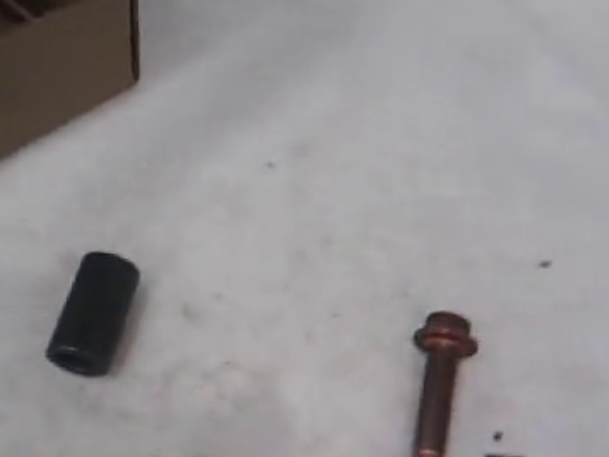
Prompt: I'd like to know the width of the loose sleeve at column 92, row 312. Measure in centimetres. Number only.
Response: 1.8

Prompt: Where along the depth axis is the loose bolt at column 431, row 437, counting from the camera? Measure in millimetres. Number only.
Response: 247

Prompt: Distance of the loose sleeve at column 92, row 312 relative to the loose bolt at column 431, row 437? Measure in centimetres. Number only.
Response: 10.6

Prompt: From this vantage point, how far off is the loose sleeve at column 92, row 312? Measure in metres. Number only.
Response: 0.236

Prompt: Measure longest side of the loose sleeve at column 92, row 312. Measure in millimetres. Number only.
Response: 37

